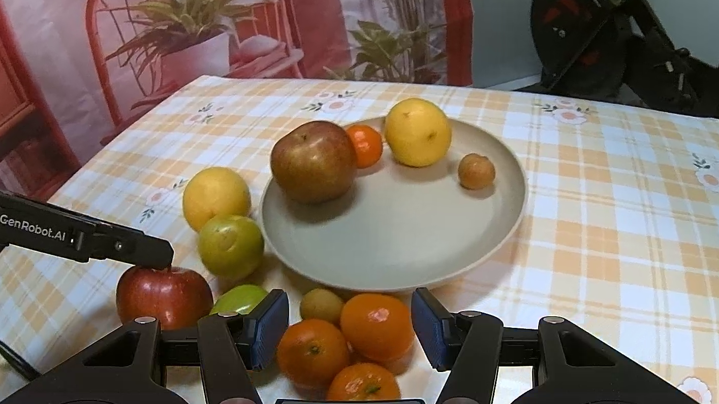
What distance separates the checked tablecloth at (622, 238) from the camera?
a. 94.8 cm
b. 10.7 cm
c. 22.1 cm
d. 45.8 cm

c

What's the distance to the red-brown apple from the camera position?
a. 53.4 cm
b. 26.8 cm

b

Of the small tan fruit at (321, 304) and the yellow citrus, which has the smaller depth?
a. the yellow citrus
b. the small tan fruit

b

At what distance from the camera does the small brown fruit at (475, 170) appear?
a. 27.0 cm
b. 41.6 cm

a

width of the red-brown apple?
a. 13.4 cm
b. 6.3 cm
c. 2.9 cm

b

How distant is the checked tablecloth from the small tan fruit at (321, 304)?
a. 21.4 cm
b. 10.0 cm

a

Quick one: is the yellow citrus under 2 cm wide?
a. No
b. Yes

a

